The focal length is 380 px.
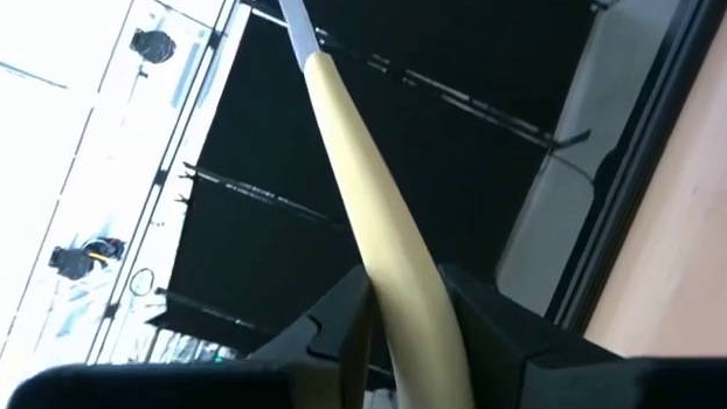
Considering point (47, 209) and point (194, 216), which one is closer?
point (194, 216)

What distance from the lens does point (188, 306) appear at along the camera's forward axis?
87.98 inches

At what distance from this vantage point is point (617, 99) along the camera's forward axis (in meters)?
1.634

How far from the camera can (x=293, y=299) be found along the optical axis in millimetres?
2074

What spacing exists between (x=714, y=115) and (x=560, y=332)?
372 mm

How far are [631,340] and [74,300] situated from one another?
11.068ft

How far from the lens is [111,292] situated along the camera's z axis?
8.749ft

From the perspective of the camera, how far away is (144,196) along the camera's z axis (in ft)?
8.602

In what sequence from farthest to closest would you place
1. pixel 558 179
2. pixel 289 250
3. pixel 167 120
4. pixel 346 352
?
pixel 167 120 → pixel 289 250 → pixel 558 179 → pixel 346 352

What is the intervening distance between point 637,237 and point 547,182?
1658mm

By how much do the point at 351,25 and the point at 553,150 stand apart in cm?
118.7

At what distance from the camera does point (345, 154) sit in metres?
0.120

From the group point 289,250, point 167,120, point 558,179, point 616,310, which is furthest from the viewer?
point 167,120

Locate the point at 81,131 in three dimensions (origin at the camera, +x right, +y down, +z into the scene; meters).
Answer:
(-1.934, -0.501, 2.583)

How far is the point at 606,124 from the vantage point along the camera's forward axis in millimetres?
1644

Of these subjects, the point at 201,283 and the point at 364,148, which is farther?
the point at 201,283

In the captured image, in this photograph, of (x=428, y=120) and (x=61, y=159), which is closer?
(x=428, y=120)

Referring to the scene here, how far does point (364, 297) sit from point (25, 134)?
3.442m

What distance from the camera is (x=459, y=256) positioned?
6.343 ft

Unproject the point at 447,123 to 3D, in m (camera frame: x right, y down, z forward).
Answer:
(0.419, -0.407, 1.900)

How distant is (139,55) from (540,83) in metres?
2.513

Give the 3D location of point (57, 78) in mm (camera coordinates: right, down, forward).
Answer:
(-2062, -848, 2549)

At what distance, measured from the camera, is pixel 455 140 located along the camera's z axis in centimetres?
190.5
